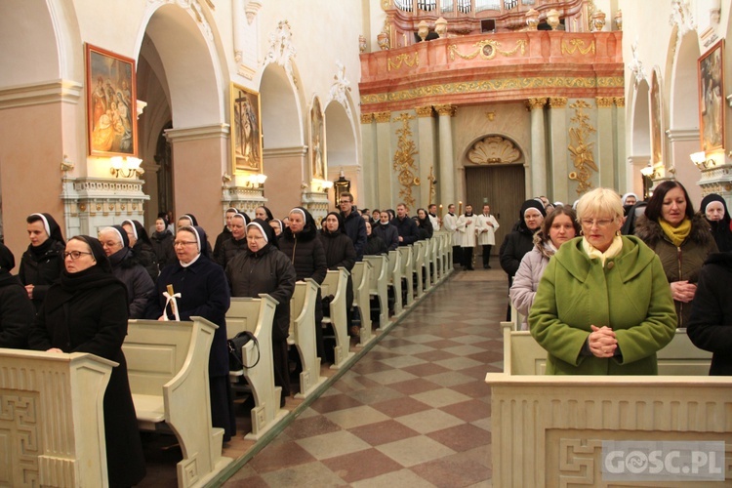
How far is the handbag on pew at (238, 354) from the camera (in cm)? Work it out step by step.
Opposite edges: (243, 331), (242, 369)
Physical span ≈ 28.6 cm
Span in the image = sqrt((243 - 242)^2 + (369 - 331)^2) = 38 px
Focal length ≈ 630 px
Depth = focal length * physical span / span in the image = 630 * 28.6 / 38 = 474.2 cm
